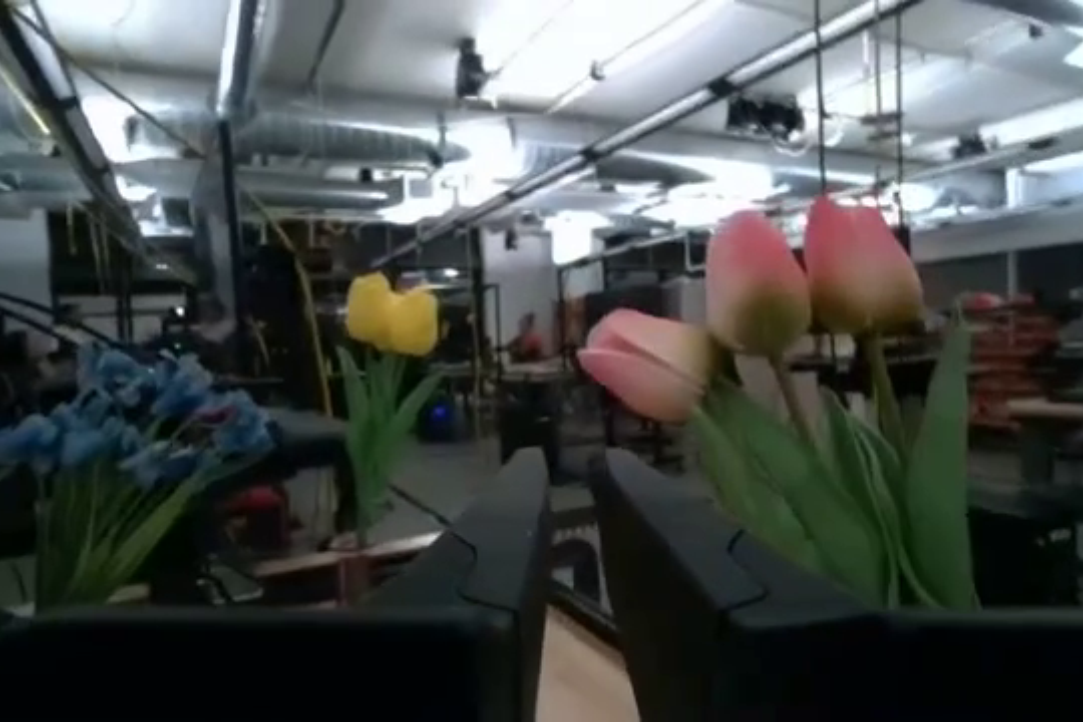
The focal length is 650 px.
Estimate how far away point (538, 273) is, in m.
5.51
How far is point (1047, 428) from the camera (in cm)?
221.5
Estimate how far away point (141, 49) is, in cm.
369.1
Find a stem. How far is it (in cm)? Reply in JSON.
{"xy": [775, 359], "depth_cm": 21.1}
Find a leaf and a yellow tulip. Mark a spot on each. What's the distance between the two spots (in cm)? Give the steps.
Leaf: at (935, 502), depth ≈ 19.6 cm
Yellow tulip: at (414, 311), depth ≈ 46.4 cm
Offset in the image plane ≈ 21.4 cm
Depth offset = 46.4 − 19.6 = 26.8 cm
Distance = √(offset in the image plane² + depth offset²) = √(21.4² + 26.8²) = 34.3 cm
